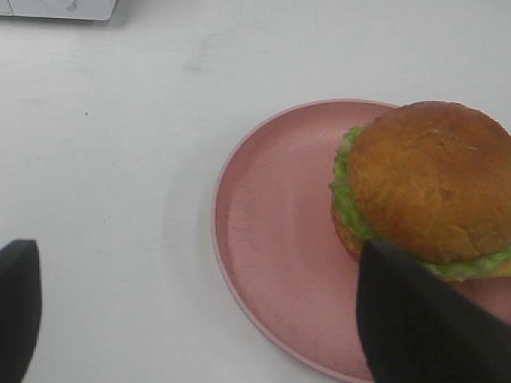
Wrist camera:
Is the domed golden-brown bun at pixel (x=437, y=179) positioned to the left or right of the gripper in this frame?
right
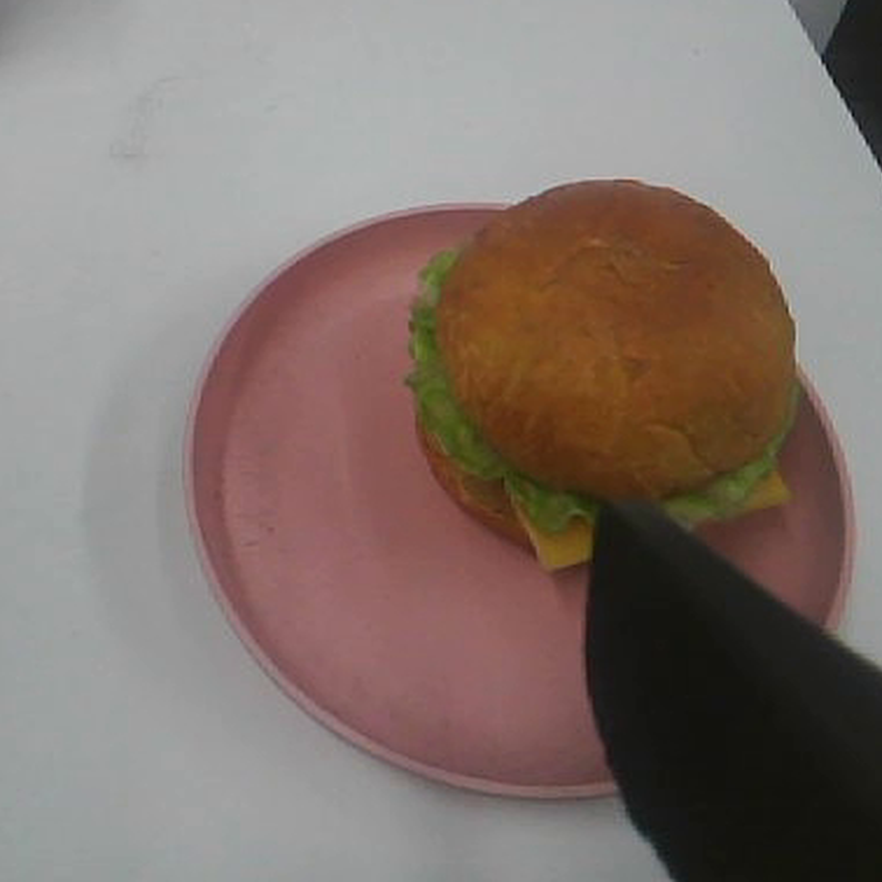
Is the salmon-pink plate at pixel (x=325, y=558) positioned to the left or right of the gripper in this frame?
right
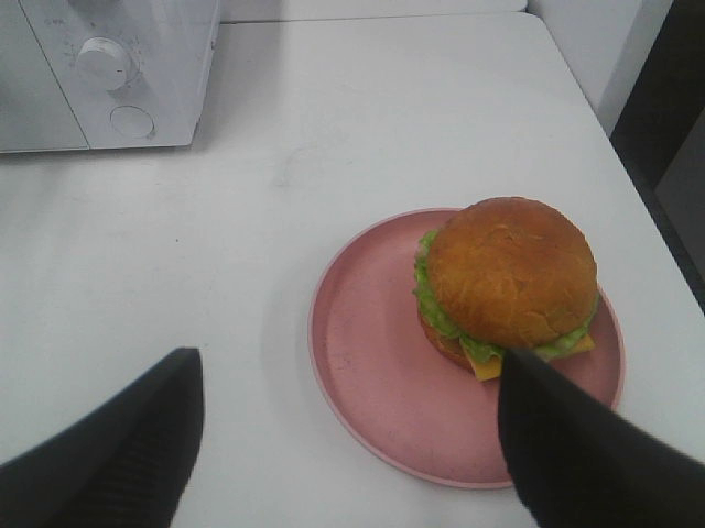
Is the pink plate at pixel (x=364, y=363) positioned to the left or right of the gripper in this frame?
right
